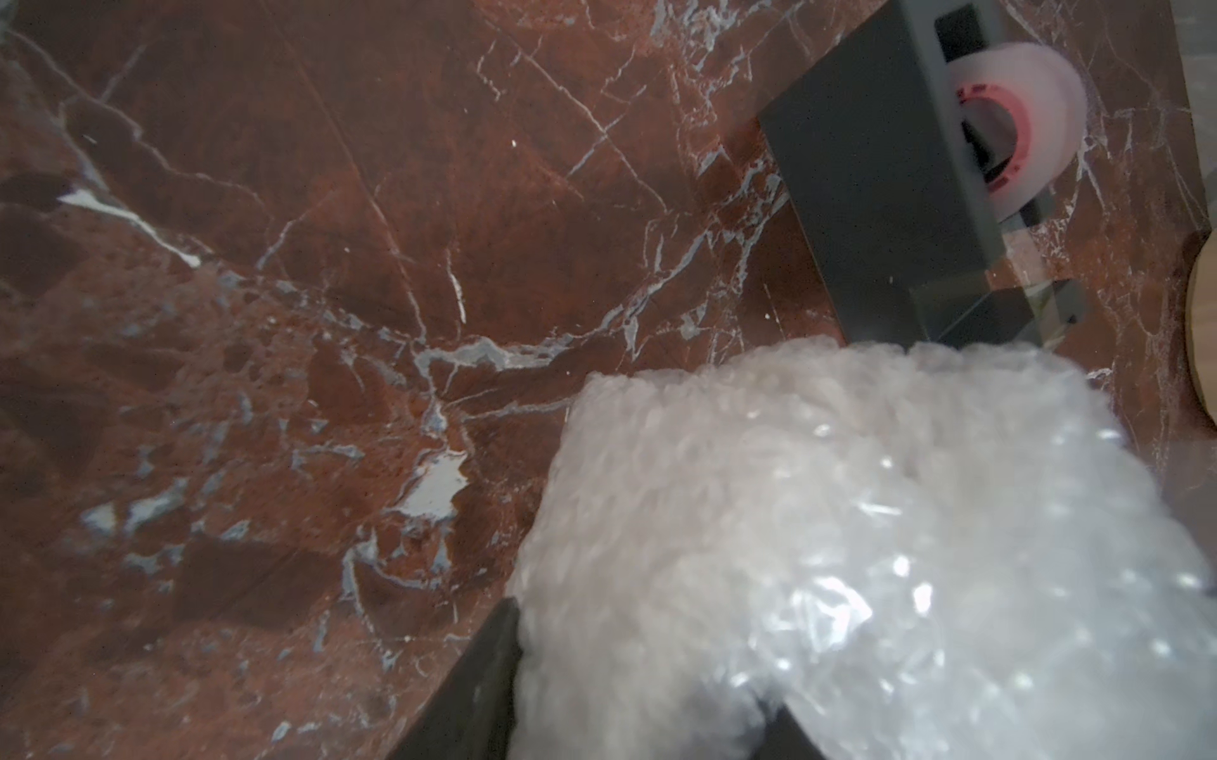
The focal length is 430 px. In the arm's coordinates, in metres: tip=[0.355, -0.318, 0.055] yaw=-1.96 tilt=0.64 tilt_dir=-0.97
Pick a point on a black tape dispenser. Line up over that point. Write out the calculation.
Black tape dispenser: pixel (875, 178)
Going straight down, the gripper lands at: (554, 555)
Gap right in the image ≈ 0.101 m
Gap up in the image ≈ 0.115 m
Image right, in the arm's axes = (cos(yaw), sin(yaw)) = (cos(-1.96), sin(-1.96)) = (-0.379, -0.925)
Image up, in the arm's axes = (-sin(yaw), cos(yaw)) = (0.925, -0.379)
Move = gap right × image right + gap up × image up = 0.101 × (-0.379, -0.925) + 0.115 × (0.925, -0.379) = (0.068, -0.137) m
Goal = tip + move = (0.355, -0.318) + (0.068, -0.137) = (0.423, -0.455) m
Distance to move = √(0.068² + (-0.137)²) = 0.153 m
Already lined up (within 0.02 m)? 0.153 ≥ 0.02, so no
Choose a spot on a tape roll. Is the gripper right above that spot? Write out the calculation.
Tape roll: pixel (1017, 116)
Going straight down, the gripper lands at: (554, 555)
Gap right in the image ≈ 0.118 m
Gap up in the image ≈ 0.121 m
Image right, in the arm's axes = (cos(yaw), sin(yaw)) = (cos(-1.96), sin(-1.96)) = (-0.379, -0.925)
Image up, in the arm's axes = (-sin(yaw), cos(yaw)) = (0.925, -0.379)
Move = gap right × image right + gap up × image up = 0.118 × (-0.379, -0.925) + 0.121 × (0.925, -0.379) = (0.067, -0.155) m
Goal = tip + move = (0.355, -0.318) + (0.067, -0.155) = (0.422, -0.473) m
Distance to move = √(0.067² + (-0.155)²) = 0.169 m
Lined up (within 0.02 m)? 0.169 ≥ 0.02, so no
